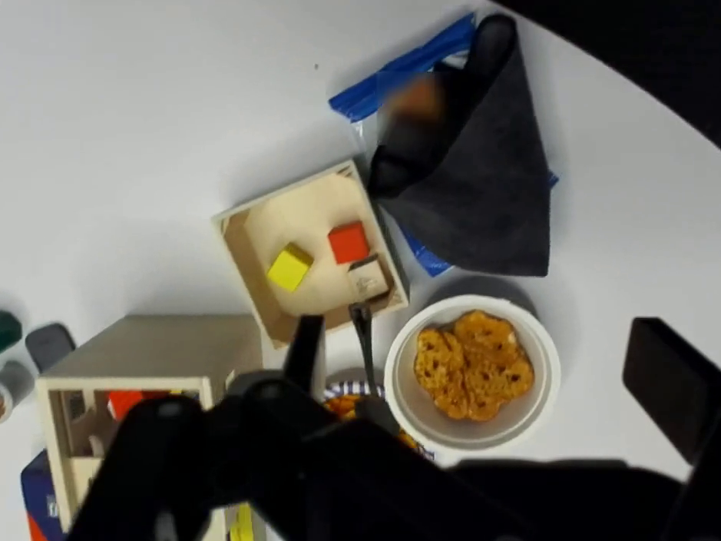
- Using depth, how far is the black cloth at (492, 194) from the spot at pixel (129, 348), in centimetres?
- It comes to 33.8 centimetres.
- Using depth, how far is the spot at pixel (434, 34) from the snack packet at (403, 69), in centimetres?
- It comes to 4.0 centimetres.
- Using depth, how far is the wooden tray at (269, 224) from the table at (124, 147), in centimetres?
- It comes to 15.4 centimetres.
- Using depth, how far is the spot at pixel (310, 522) from the spot at pixel (138, 438), in centimetres?
- It comes to 3.4 centimetres.
